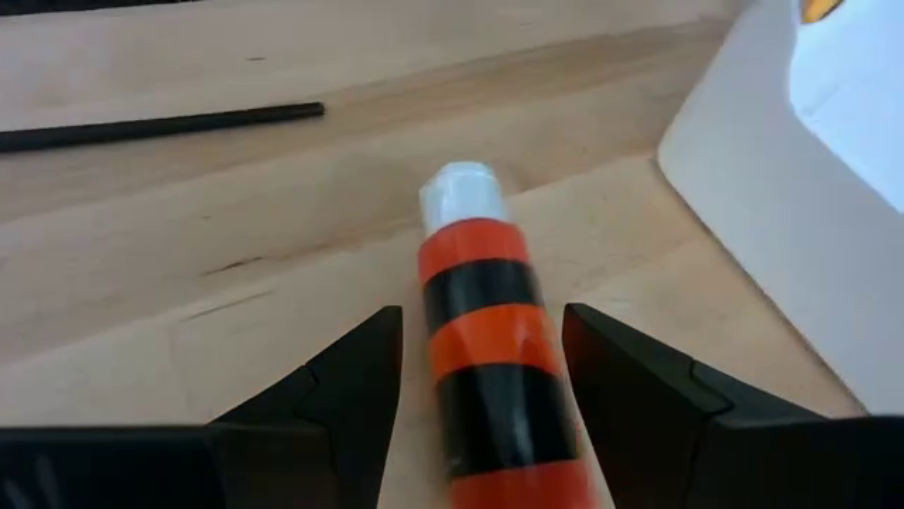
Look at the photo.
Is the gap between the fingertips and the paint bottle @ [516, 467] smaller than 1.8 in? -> yes
